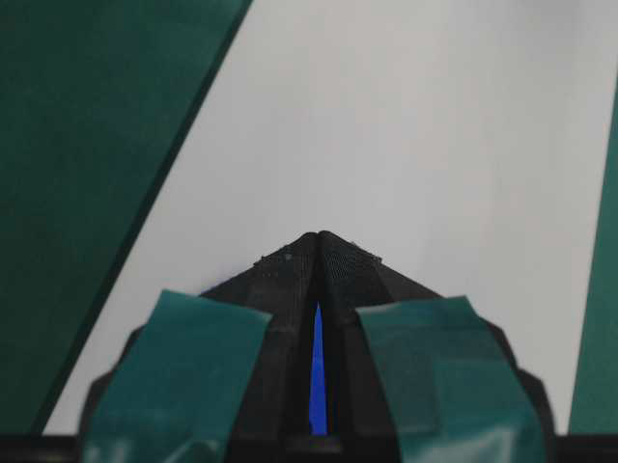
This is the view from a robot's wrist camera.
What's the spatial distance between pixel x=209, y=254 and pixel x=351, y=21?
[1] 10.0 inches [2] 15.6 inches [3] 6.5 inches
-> [3] 6.5 inches
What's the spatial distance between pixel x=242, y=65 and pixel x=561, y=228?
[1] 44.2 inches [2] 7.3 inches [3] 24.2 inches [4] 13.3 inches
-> [2] 7.3 inches
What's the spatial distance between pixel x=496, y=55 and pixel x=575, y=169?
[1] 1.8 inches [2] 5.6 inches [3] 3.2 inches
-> [3] 3.2 inches
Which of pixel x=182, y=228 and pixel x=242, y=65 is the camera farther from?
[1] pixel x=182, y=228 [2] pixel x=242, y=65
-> [2] pixel x=242, y=65
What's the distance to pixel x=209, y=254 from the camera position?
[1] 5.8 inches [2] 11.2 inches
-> [2] 11.2 inches
